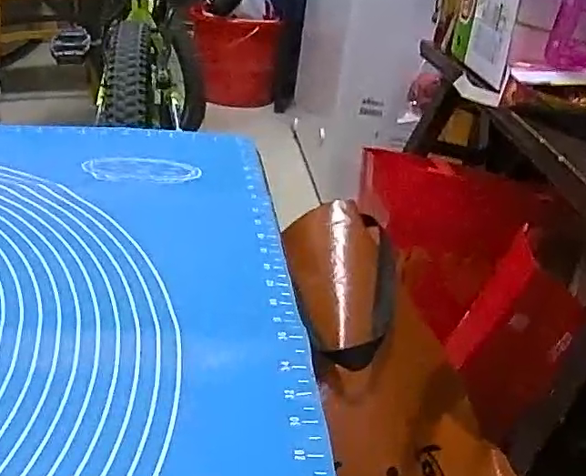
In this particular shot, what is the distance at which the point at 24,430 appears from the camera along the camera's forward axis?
0.253 metres

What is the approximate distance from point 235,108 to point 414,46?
0.882 metres

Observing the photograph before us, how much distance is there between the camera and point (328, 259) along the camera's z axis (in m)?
0.640

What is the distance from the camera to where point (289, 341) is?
0.338 m

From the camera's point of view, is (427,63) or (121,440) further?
(427,63)

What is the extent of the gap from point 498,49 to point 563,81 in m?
0.152

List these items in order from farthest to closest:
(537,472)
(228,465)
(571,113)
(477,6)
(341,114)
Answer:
1. (341,114)
2. (477,6)
3. (571,113)
4. (537,472)
5. (228,465)

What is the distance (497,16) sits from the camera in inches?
36.53

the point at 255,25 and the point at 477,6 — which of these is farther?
the point at 255,25

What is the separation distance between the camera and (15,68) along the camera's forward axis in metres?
2.283

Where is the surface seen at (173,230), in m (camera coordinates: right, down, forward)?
(-0.075, -0.005, 0.426)

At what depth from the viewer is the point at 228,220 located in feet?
1.469

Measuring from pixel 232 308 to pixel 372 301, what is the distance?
0.279 metres

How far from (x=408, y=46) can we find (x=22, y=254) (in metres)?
1.182

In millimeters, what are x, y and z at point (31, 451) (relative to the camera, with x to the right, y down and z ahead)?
(-102, 82, 243)

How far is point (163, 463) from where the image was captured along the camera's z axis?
0.251 m

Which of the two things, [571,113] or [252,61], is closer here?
[571,113]

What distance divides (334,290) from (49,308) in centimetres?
32.4

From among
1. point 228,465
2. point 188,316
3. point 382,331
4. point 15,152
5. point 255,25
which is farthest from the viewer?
point 255,25

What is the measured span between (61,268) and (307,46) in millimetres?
1640

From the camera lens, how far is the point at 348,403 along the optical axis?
55.5 cm

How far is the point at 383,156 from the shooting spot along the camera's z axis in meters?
1.112

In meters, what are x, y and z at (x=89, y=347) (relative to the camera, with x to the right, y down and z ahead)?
(-0.095, 0.051, 0.308)
